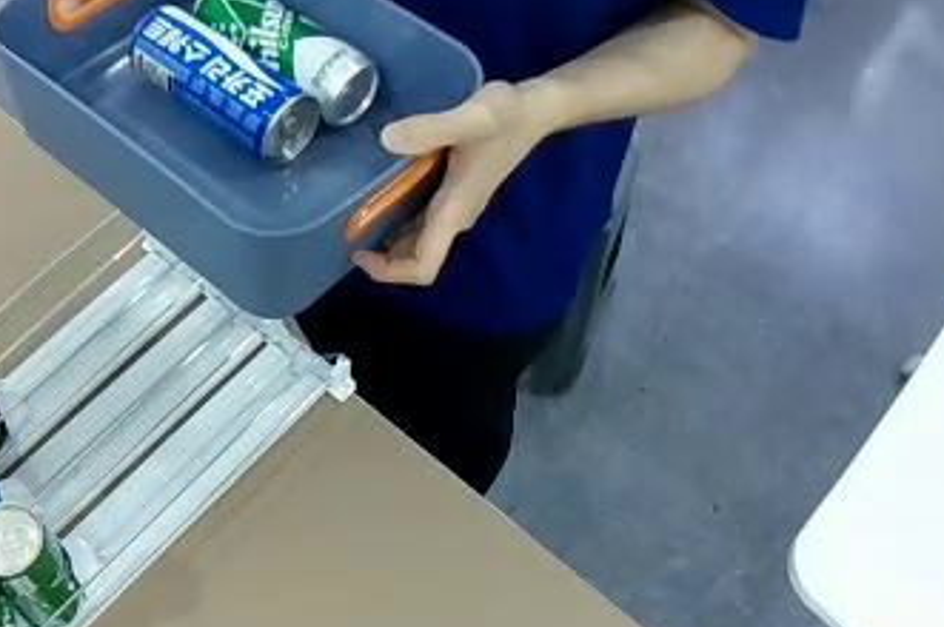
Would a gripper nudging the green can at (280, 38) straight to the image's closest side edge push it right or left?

Left

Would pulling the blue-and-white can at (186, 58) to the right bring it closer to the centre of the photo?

Yes

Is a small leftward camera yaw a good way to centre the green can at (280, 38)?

Yes

